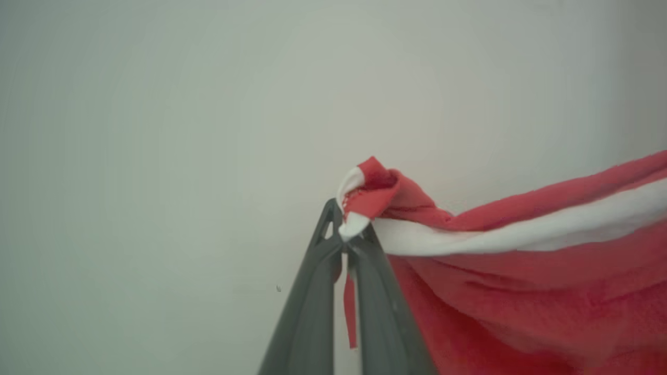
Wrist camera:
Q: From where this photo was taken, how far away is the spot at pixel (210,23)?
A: 23.1 centimetres.
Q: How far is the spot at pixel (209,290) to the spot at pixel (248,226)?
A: 7.4 centimetres.
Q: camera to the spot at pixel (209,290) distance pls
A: 24.3 centimetres.
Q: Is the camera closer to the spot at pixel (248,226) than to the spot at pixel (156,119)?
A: No.
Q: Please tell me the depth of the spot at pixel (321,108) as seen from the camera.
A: 31.1 centimetres.
